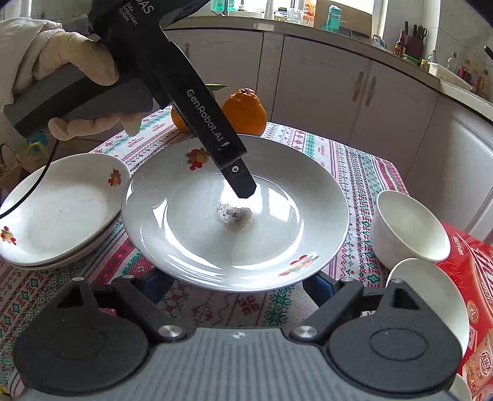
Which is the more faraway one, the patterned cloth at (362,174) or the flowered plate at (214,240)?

patterned cloth

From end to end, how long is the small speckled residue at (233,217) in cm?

2.9

